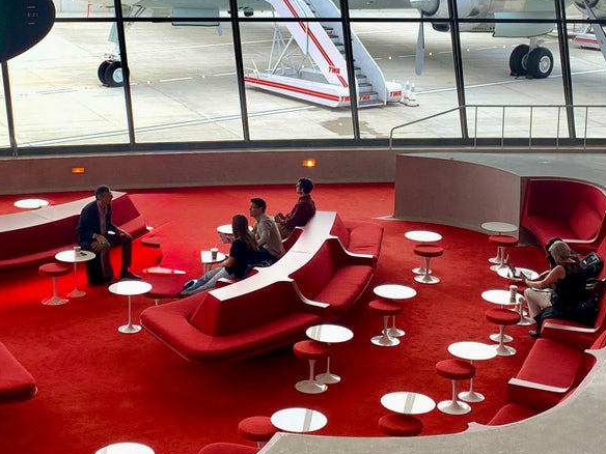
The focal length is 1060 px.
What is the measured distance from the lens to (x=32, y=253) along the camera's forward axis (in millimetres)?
10901

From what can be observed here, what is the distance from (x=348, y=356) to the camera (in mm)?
8985

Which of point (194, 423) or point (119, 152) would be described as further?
point (119, 152)

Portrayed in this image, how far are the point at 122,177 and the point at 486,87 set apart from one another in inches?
233

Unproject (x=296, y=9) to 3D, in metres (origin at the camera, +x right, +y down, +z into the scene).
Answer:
(-0.11, -3.42, 16.50)

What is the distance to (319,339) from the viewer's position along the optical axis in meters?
7.95

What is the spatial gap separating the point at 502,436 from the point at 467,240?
287 inches

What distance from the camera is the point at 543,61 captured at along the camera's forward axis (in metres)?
17.0

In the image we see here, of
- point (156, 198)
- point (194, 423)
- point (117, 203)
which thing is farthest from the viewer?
point (156, 198)

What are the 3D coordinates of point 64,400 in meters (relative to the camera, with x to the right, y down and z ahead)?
(-1.80, 1.31, 8.03)

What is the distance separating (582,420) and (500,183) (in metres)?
7.11

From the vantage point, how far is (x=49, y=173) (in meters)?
14.3

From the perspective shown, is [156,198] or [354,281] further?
[156,198]

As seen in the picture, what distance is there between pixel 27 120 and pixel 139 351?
25.0 feet

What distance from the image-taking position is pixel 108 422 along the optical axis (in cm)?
767

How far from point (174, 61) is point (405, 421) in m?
10.6

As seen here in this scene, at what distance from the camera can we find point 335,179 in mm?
15210

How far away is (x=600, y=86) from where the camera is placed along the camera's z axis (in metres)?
16.4

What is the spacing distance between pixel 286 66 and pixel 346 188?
2.76m

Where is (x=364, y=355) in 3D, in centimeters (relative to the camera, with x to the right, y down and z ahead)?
(52, 108, 901)

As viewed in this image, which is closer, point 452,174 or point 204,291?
point 204,291

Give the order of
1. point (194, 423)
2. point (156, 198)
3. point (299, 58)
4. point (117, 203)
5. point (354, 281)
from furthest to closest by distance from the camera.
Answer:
point (299, 58) → point (156, 198) → point (117, 203) → point (354, 281) → point (194, 423)

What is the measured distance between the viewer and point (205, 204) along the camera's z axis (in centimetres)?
1391
